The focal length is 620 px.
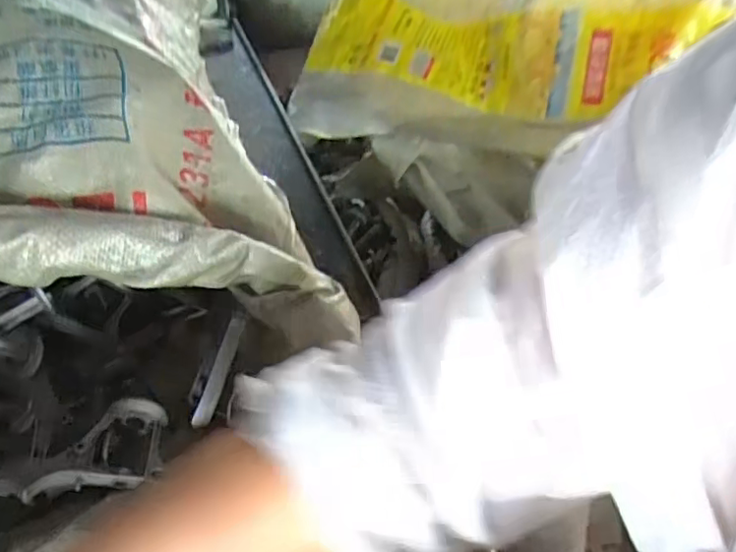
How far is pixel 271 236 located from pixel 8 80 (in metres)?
0.202

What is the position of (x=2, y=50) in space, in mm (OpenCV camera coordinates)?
(-250, -154, 413)

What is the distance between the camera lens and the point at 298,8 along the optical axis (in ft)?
5.005

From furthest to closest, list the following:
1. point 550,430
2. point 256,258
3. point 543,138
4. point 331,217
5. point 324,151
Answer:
point 324,151
point 543,138
point 331,217
point 256,258
point 550,430

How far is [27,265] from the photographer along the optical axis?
0.334 m

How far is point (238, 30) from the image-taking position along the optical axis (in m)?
1.076

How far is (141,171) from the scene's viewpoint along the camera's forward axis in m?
0.403

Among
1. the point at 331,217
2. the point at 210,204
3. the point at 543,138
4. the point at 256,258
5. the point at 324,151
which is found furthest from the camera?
the point at 324,151

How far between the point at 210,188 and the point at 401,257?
0.515 m

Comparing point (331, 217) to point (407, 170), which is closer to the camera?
point (331, 217)

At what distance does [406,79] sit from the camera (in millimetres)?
861

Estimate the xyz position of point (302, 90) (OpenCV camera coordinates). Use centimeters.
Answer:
(-9.6, -27.2, 90.0)

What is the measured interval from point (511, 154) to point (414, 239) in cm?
21.7

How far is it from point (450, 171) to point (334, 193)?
0.686ft

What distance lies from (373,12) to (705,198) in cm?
84.7

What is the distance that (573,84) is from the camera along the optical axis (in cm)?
88.0

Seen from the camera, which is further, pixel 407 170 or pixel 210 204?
pixel 407 170

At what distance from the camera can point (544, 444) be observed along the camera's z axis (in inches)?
9.77

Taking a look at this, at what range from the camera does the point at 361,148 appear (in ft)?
3.806

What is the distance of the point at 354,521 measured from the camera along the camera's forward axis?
0.266 metres

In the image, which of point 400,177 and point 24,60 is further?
point 400,177

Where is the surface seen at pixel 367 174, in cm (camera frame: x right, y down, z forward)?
(-0.1, -17.2, 105.2)

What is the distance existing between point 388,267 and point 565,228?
2.236ft
